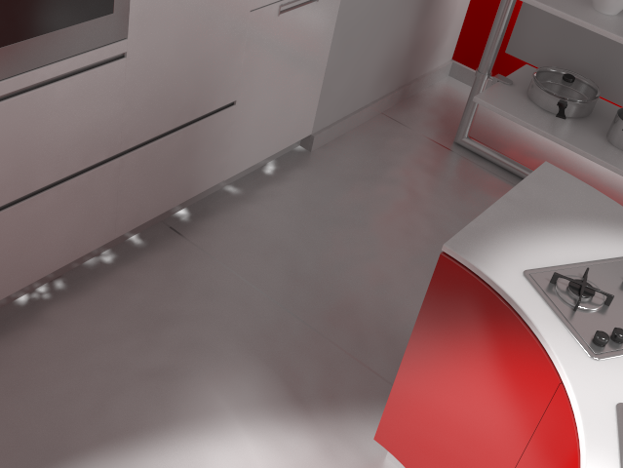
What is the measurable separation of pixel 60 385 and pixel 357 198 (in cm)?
161

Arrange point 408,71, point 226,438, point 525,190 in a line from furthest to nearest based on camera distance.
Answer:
point 408,71 > point 226,438 > point 525,190

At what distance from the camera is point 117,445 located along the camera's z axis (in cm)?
260

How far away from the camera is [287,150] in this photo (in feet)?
13.1

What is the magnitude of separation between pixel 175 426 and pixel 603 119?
240cm

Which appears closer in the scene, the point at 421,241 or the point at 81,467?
the point at 81,467

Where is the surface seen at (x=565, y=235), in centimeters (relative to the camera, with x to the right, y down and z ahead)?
(67, 0, 234)

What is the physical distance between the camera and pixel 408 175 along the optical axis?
404 centimetres

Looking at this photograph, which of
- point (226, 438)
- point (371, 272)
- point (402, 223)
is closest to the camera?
point (226, 438)

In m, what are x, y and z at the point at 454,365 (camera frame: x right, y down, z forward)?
(0.38, 0.35, 2.33)

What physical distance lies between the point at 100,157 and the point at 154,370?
73 centimetres

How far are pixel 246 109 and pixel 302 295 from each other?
782mm

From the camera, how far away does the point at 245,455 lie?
8.75 ft

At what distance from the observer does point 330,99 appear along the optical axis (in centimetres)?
397

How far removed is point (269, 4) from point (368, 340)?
129 centimetres

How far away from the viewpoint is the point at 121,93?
278 cm

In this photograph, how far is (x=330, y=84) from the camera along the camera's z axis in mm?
3890

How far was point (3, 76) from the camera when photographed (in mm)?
2346

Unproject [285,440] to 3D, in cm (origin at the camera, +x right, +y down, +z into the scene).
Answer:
(-8, 65, 274)

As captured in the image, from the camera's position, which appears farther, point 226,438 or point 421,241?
point 421,241

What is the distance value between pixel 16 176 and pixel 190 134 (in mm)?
795

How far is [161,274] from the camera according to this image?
3214 millimetres

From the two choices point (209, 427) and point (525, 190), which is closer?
point (525, 190)
